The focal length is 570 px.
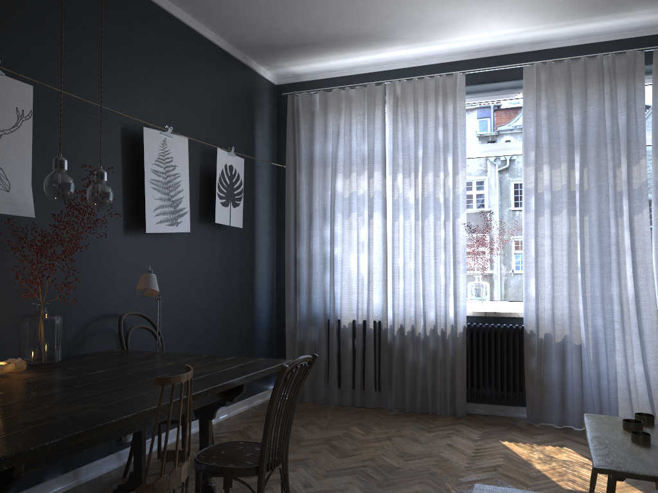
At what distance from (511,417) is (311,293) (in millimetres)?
1949

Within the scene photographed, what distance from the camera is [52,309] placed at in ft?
9.79

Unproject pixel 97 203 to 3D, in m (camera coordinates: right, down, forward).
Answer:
(-0.98, -0.22, 2.42)

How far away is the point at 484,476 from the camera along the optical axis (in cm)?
322

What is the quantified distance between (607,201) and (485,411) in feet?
6.21

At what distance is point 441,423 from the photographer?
14.3 ft

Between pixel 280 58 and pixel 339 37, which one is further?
pixel 280 58

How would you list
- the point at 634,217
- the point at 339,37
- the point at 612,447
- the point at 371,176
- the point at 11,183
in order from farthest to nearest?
the point at 371,176, the point at 339,37, the point at 634,217, the point at 11,183, the point at 612,447

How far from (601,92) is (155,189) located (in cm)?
327

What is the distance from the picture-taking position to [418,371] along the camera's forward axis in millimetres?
4646

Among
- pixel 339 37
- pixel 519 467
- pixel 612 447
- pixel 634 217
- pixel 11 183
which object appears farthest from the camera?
pixel 339 37

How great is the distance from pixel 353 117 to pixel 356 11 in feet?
3.63

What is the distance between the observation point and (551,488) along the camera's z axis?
3.05 meters

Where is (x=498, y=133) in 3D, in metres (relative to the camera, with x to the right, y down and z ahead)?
(1.46, -1.05, 4.89)

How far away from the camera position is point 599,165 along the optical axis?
421 cm

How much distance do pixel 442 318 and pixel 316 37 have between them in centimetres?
245

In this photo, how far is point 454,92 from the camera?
460 centimetres

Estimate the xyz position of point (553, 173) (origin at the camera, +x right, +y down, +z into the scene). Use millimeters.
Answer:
(1701, -621, 4315)

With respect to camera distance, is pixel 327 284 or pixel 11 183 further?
pixel 327 284

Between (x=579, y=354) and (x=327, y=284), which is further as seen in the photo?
(x=327, y=284)

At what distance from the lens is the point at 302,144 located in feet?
17.0

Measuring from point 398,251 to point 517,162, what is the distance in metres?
1.28

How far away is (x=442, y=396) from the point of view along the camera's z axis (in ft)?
15.1
